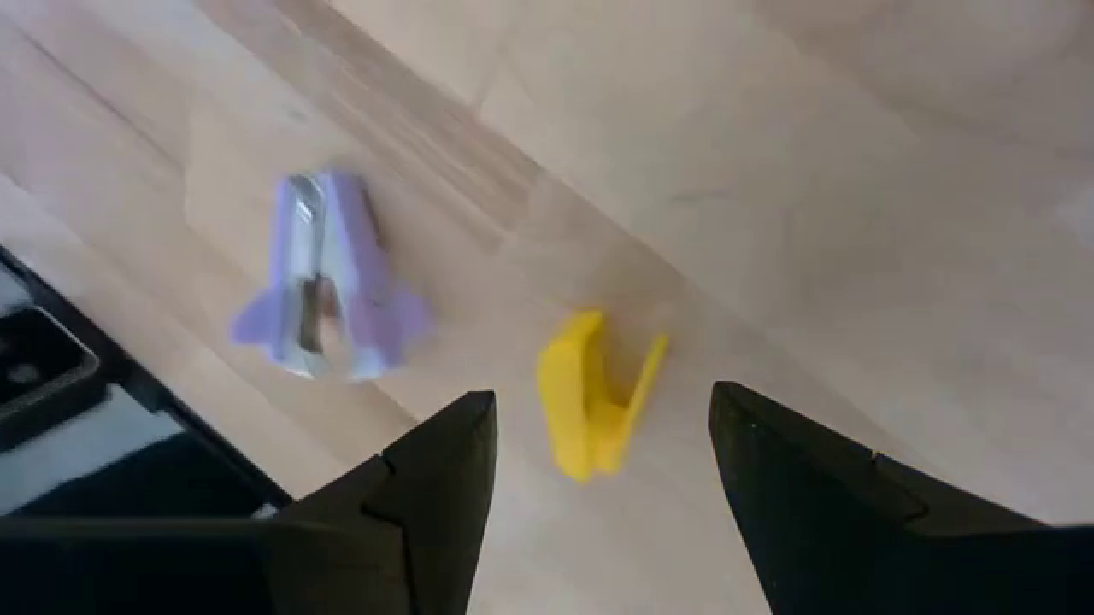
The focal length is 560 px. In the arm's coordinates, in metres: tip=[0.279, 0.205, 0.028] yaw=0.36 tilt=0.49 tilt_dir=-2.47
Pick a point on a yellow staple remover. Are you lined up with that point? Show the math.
Yellow staple remover: pixel (588, 397)
Spot straight below the gripper: (646, 341)
Offset right in the picture ~ -0.007 m
Offset up in the picture ~ -0.008 m
Picture right, in the arm's axes = (cos(yaw), sin(yaw)) = (cos(0.36), sin(0.36)) = (0.936, 0.352)
Picture up, in the arm's axes = (-sin(yaw), cos(yaw)) = (-0.352, 0.936)
Move = offset right * picture right + offset up * picture up = -0.007 * (0.936, 0.352) + (-0.008) * (-0.352, 0.936) = (-0.004, -0.010) m
Target = tip + move = (0.279, 0.205) + (-0.004, -0.010) = (0.275, 0.195) m
Distance to move = sqrt((-0.004)**2 + (-0.010)**2) = 0.011 m
Lined up (within 0.02 m)? 0.011 < 0.02, so yes
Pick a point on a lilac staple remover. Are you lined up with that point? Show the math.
Lilac staple remover: pixel (327, 274)
Spot straight below the gripper: (646, 341)
Offset right in the picture ~ -0.078 m
Offset up in the picture ~ 0.009 m
Picture right, in the arm's axes = (cos(yaw), sin(yaw)) = (cos(0.36), sin(0.36)) = (0.936, 0.352)
Picture up, in the arm's axes = (-sin(yaw), cos(yaw)) = (-0.352, 0.936)
Move = offset right * picture right + offset up * picture up = -0.078 * (0.936, 0.352) + 0.009 * (-0.352, 0.936) = (-0.076, -0.019) m
Target = tip + move = (0.279, 0.205) + (-0.076, -0.019) = (0.203, 0.186) m
Distance to move = sqrt((-0.076)**2 + (-0.019)**2) = 0.078 m
Lined up (within 0.02 m)? 0.078 >= 0.02, so no
